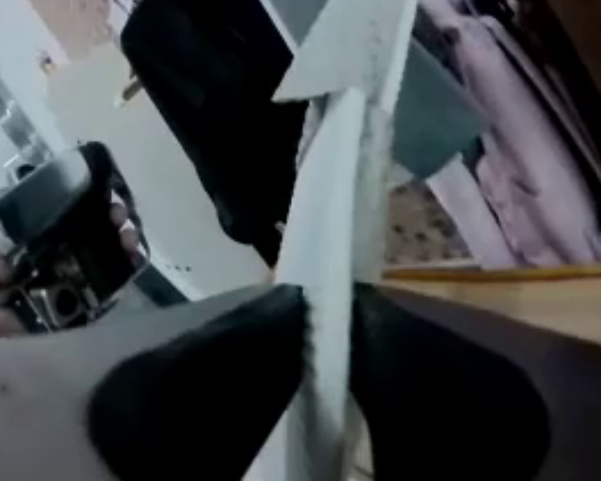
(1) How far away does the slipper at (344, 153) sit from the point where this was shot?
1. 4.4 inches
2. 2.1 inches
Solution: 1.
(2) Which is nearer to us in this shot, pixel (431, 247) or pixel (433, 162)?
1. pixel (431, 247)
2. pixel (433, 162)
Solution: 2.
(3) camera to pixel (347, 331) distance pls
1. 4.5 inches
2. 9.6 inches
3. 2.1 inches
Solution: 1.
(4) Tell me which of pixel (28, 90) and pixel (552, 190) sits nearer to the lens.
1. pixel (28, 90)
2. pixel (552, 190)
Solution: 2.
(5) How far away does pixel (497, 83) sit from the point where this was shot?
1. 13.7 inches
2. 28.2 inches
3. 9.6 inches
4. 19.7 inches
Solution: 1.
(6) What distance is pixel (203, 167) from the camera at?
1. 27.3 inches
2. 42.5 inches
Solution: 1.
